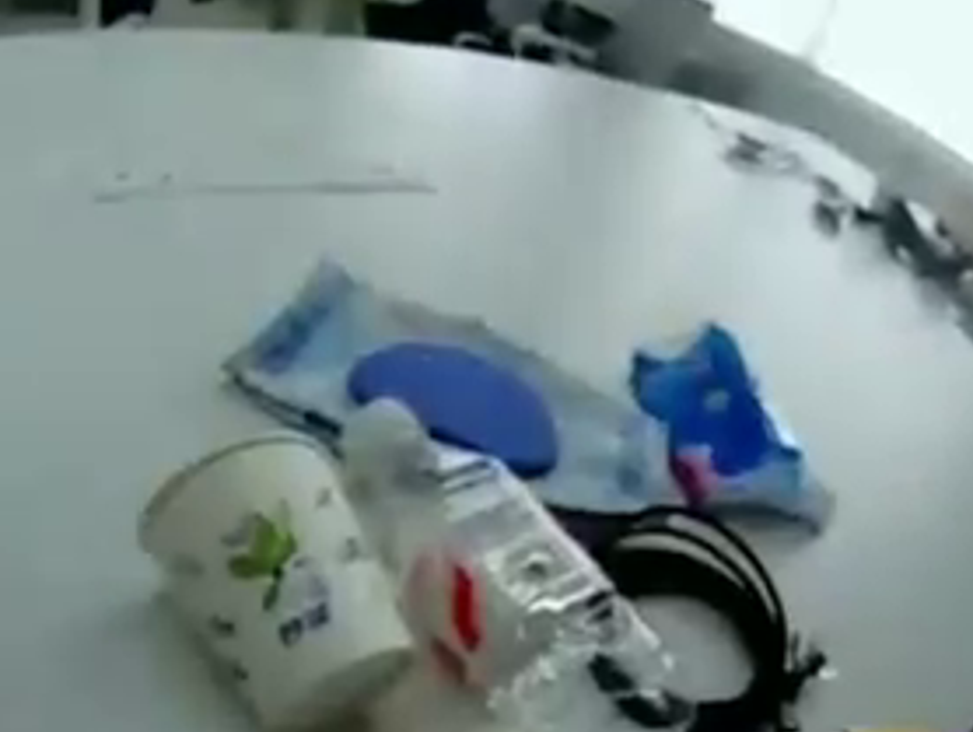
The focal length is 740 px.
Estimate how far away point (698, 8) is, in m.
1.810
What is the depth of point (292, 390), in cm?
35.6
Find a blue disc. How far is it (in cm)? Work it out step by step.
Pixel: (470, 404)
Edges: (366, 356), (558, 440)
Size in the image = sqrt((558 - 366)**2 + (440 - 356)**2) = 210 px
Actual size ~ 10.7 cm
Distance from the camera = focal length * actual size / size in the image = 740 * 10.7 / 210 = 37.7 cm
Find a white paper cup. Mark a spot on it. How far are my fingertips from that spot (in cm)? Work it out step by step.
Where the fingertips would meet: at (377, 722), depth ~ 12.4 cm
White paper cup: at (253, 534), depth ~ 22.0 cm
Ahead = object depth - fingertip depth = 22.0 - 12.4 = 9.6 cm
Right of the fingertips ~ -3.9 cm
Down from the fingertips ~ -2.1 cm
Total distance = sqrt(ahead**2 + right**2 + down**2) = sqrt(9.6**2 + (-3.9)**2 + (-2.1)**2) = 10.6 cm
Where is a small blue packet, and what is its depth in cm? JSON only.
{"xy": [733, 457], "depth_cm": 37.9}
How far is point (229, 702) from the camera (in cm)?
23.8
